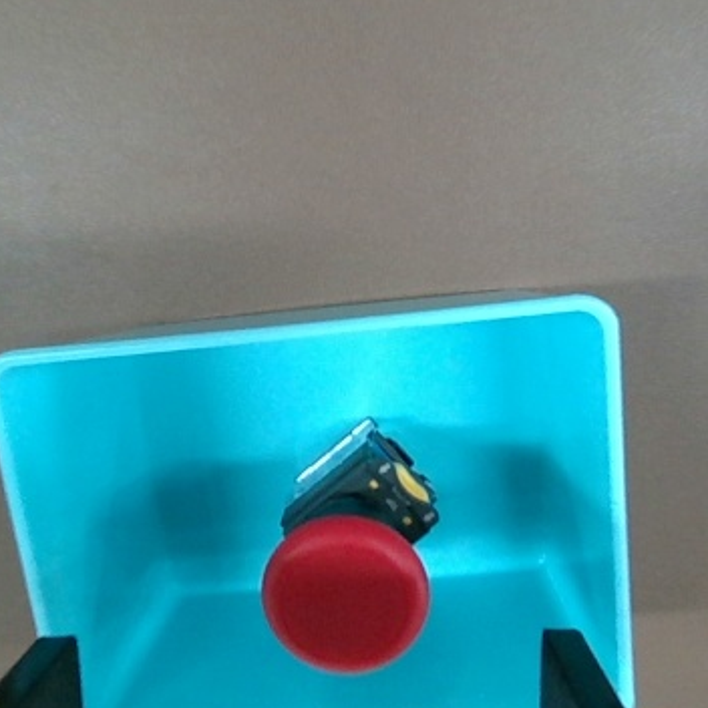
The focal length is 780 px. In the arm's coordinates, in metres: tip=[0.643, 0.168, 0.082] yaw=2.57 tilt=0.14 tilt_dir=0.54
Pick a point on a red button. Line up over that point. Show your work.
Red button: at (346, 584)
Where the gripper would land: (321, 623)
Gap right in the picture ≈ 0.006 m
Gap up in the picture ≈ 0.010 m
Picture right, in the arm's axes = (cos(yaw), sin(yaw)) = (cos(2.57), sin(2.57)) = (-0.841, 0.541)
Picture up, in the arm's axes = (-sin(yaw), cos(yaw)) = (-0.541, -0.841)
Move = gap right × picture right + gap up × picture up = 0.006 × (-0.841, 0.541) + 0.010 × (-0.541, -0.841) = (-0.010, -0.005) m
New position = tip + move = (0.643, 0.168) + (-0.010, -0.005) = (0.633, 0.163) m
Length of the move = √((-0.010)² + (-0.005)²) = 0.011 m
Lined up to begin with (within 0.02 m)? 0.011 < 0.02, so yes
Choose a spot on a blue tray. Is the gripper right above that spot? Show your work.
Blue tray: at (153, 449)
Where the gripper would land: (321, 623)
Gap right in the picture ≈ -0.063 m
Gap up in the picture ≈ 0.014 m
Picture right, in the arm's axes = (cos(yaw), sin(yaw)) = (cos(2.57), sin(2.57)) = (-0.841, 0.541)
Picture up, in the arm's axes = (-sin(yaw), cos(yaw)) = (-0.541, -0.841)
Move = gap right × picture right + gap up × picture up = -0.063 × (-0.841, 0.541) + 0.014 × (-0.541, -0.841) = (0.045, -0.046) m
New position = tip + move = (0.643, 0.168) + (0.045, -0.046) = (0.688, 0.122) m
Length of the move = √(0.045² + (-0.046)²) = 0.064 m
Lined up (within 0.02 m)? 0.064 ≥ 0.02, so no
